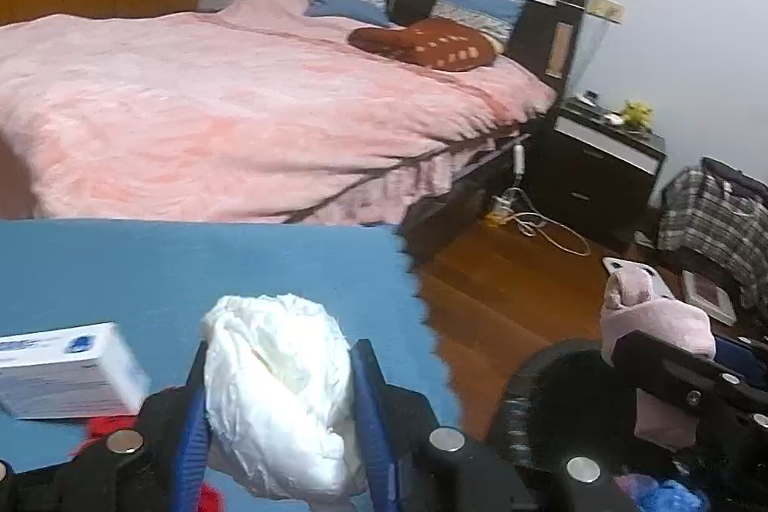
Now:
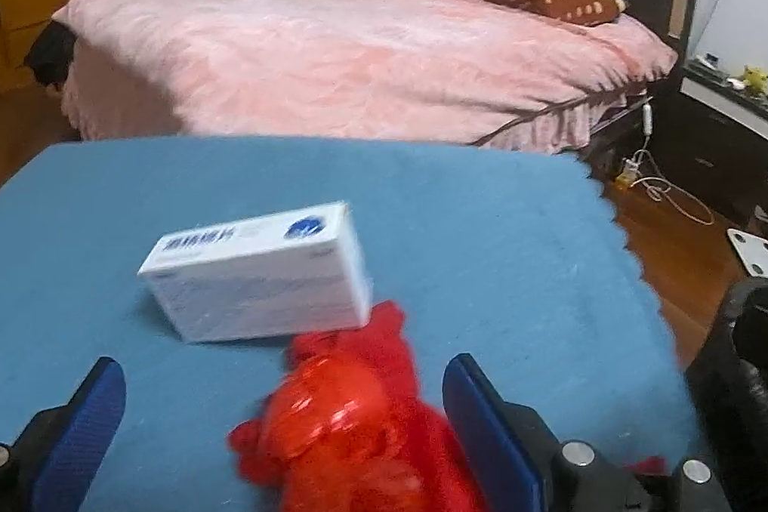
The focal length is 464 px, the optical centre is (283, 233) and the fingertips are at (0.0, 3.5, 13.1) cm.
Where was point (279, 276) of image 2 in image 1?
[65, 379]
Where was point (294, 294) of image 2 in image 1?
[78, 391]
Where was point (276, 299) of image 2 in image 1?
[67, 394]
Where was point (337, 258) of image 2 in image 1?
[100, 370]
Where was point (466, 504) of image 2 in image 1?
out of view
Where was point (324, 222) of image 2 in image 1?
[94, 341]
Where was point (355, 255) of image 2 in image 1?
[122, 363]
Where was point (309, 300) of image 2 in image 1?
[89, 396]
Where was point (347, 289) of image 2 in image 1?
[113, 390]
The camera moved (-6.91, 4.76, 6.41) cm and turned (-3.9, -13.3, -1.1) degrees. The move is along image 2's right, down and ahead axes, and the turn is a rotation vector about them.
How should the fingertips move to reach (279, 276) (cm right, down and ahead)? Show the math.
Same point in image 1: (65, 379)
Lens distortion: too large to triangulate
Depth by eye: about 21.0 cm
Right of the camera = (x - centre x) * depth / focal length = (279 - 283) * 21.0 / 464 = -0.2 cm
Down from the camera = (y - centre y) * depth / focal length = (276 - 233) * 21.0 / 464 = 1.9 cm
Offset = (right, down, depth) - fingertips = (-0.2, 1.9, 21.0) - (0.0, 3.5, 13.1) = (-0.2, -1.6, 7.9) cm
Between the fingers? no
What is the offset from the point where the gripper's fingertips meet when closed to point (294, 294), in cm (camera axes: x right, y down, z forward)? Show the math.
Same point in image 1: (78, 391)
Lens distortion: too large to triangulate
Depth by eye: about 21.4 cm
Right of the camera = (x - centre x) * depth / focal length = (294 - 283) * 21.4 / 464 = 0.5 cm
Down from the camera = (y - centre y) * depth / focal length = (294 - 233) * 21.4 / 464 = 2.8 cm
Offset = (right, down, depth) - fingertips = (0.5, 2.8, 21.4) - (0.0, 3.5, 13.1) = (0.5, -0.7, 8.3) cm
Between the fingers? no
